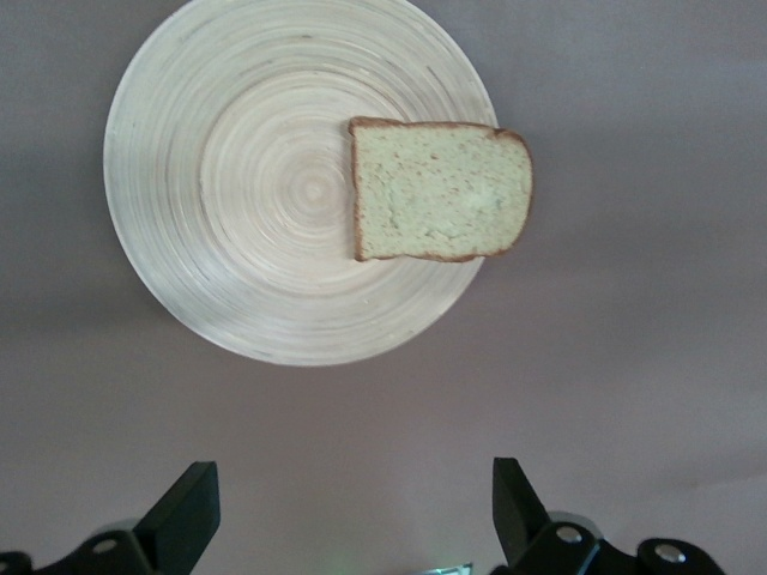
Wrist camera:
> Give me the signed offset of the bread from the camera along each of the axes x right, y down, z forward, in m.
(0.044, -0.081, 0.371)
